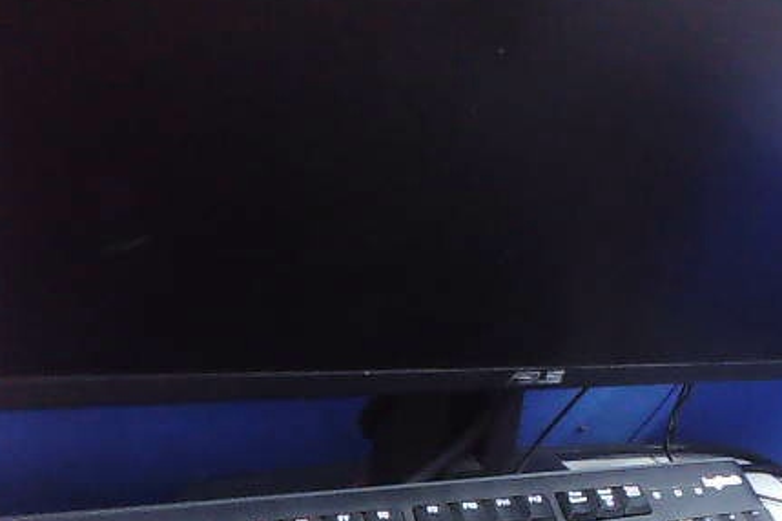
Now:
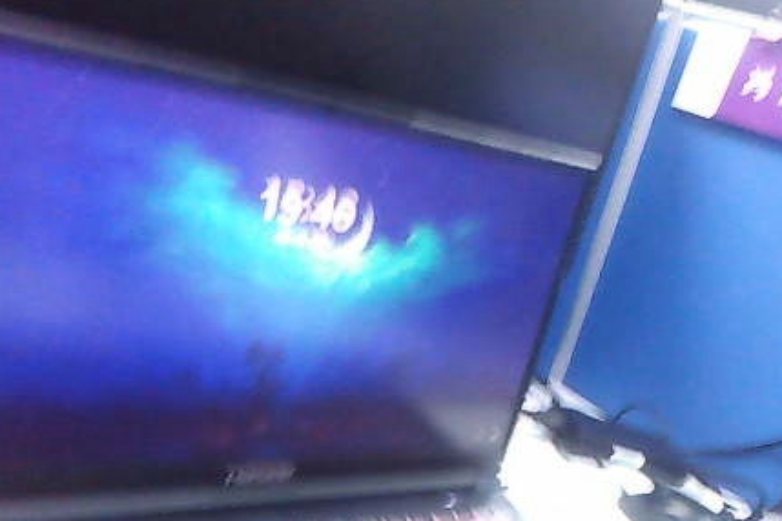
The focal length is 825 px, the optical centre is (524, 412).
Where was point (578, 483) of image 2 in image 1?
out of view
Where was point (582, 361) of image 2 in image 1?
out of view
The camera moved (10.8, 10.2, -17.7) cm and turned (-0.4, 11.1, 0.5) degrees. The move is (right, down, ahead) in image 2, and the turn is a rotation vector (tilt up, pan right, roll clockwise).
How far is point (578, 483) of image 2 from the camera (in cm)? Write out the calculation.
Same point in image 1: out of view, so can't triangulate
Depth by eye ≈ 67.3 cm
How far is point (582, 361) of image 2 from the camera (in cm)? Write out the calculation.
Same point in image 1: out of view, so can't triangulate
Depth by eye ≈ 103.7 cm
